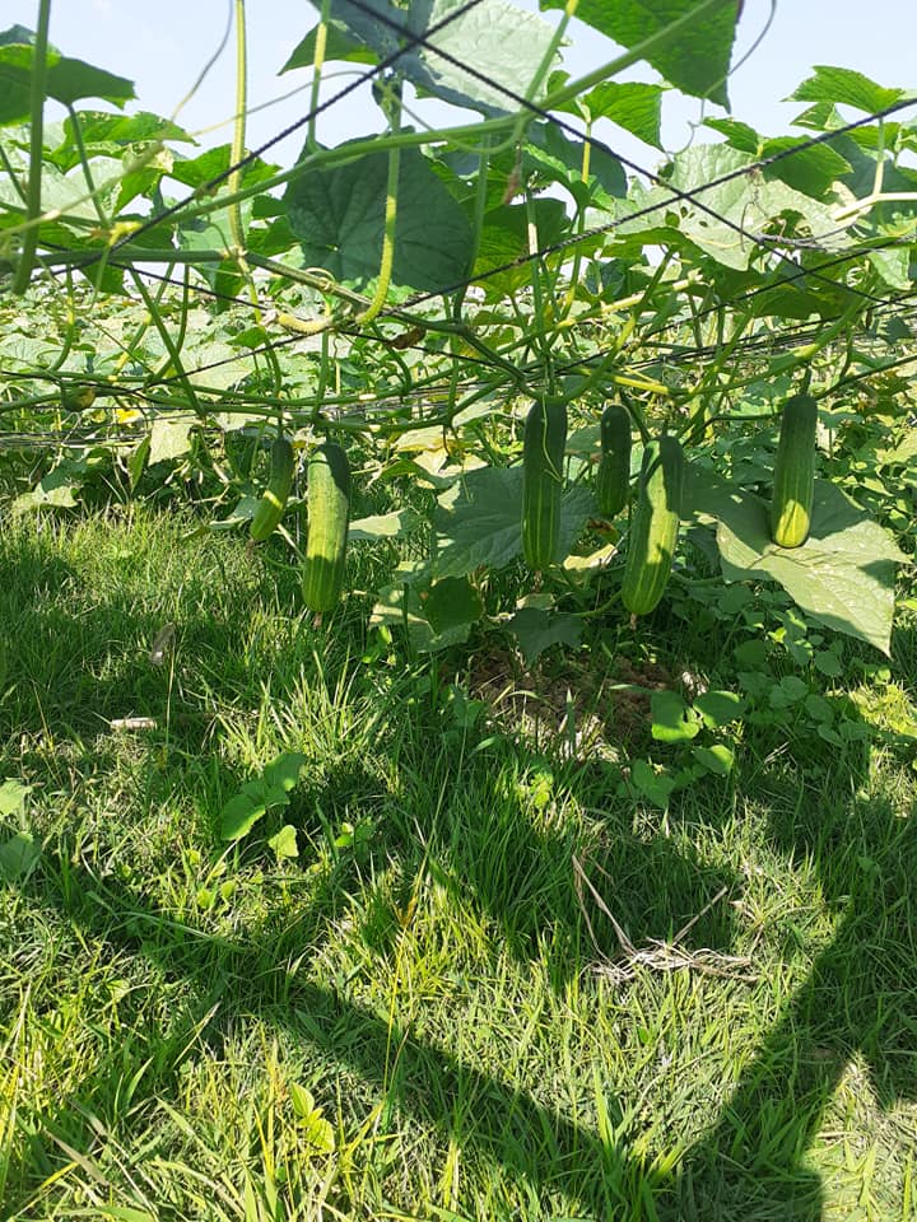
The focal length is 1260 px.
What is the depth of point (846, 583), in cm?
111.5
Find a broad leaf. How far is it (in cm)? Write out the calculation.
Position in the image: (820, 563)
Edges: (717, 512), (893, 598)
Span in pixels = sqrt((893 - 717)^2 + (598 - 512)^2) = 196 px
Real span ≈ 17.8 cm
Distance = focal length * real span / span in pixels = 1260 * 17.8 / 196 = 114.4 cm
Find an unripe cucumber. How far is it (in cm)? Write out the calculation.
Position in the image: (653, 526)
Edges: (639, 614), (669, 435)
Span in pixels = sqrt((669 - 639)^2 + (614 - 435)^2) = 181 px
Real span ≈ 16.7 cm
Distance = focal length * real span / span in pixels = 1260 * 16.7 / 181 = 116.3 cm
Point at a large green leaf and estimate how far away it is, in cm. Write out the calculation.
Position in the image: (730, 205)
Edges: (633, 195), (850, 241)
Span in pixels = sqrt((850 - 633)^2 + (241 - 195)^2) = 222 px
Real span ≈ 19.0 cm
Distance = focal length * real span / span in pixels = 1260 * 19.0 / 222 = 107.8 cm
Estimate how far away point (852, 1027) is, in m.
1.245
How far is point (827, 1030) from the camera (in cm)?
124.9
